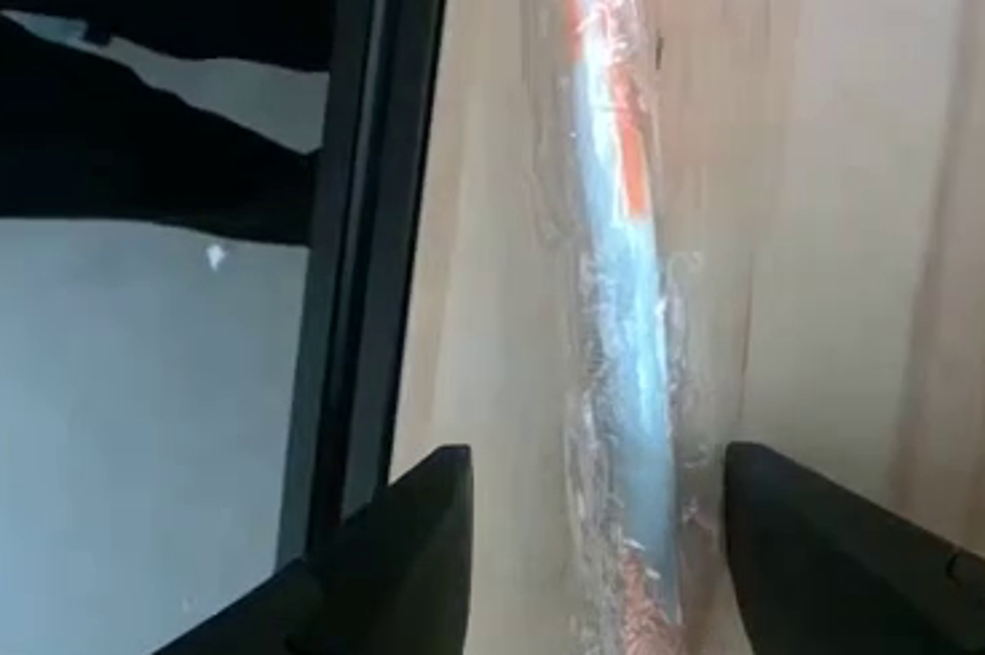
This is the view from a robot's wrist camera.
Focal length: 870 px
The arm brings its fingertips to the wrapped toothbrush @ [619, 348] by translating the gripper 0.0 in right, 0.7 in up and 0.2 in forward.
